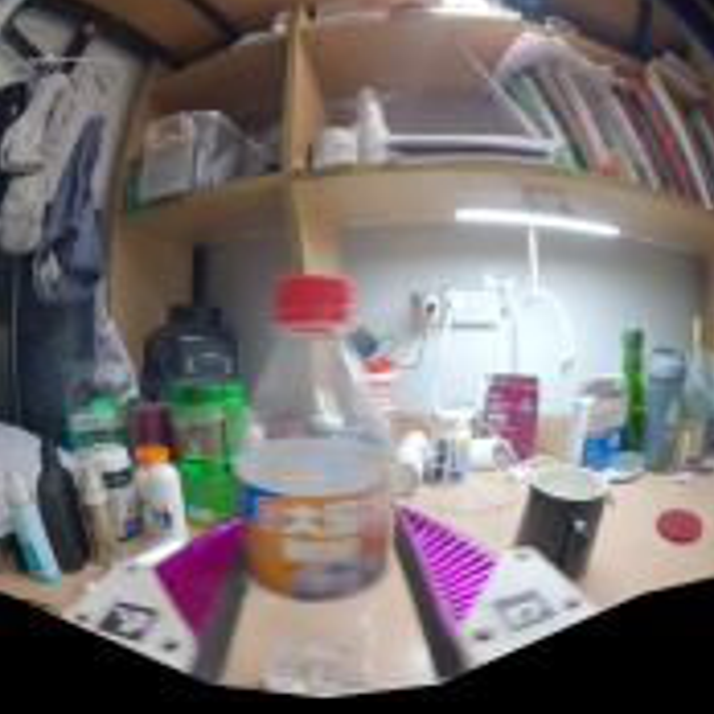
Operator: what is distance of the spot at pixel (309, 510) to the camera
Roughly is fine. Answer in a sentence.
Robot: The picture puts the spot at pixel (309, 510) at a depth of 10 centimeters.
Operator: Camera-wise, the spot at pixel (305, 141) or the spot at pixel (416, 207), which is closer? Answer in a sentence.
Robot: Comparing the spot at pixel (305, 141) and the spot at pixel (416, 207), the smaller distance from the camera belongs to the spot at pixel (305, 141).
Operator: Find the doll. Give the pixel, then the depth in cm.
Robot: The camera can't see the doll from here.
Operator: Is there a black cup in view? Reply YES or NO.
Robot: YES
